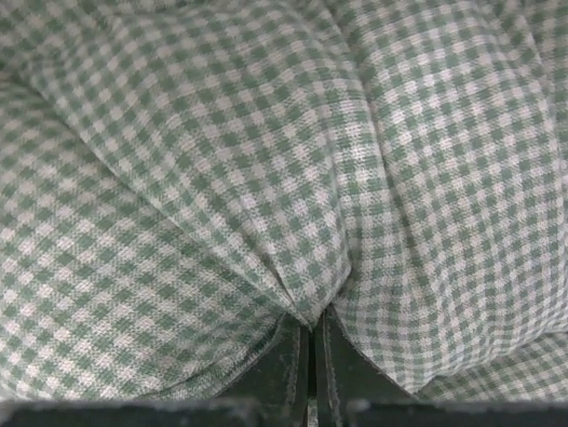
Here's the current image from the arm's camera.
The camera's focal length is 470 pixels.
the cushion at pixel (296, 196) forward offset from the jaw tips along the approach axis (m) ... 0.011
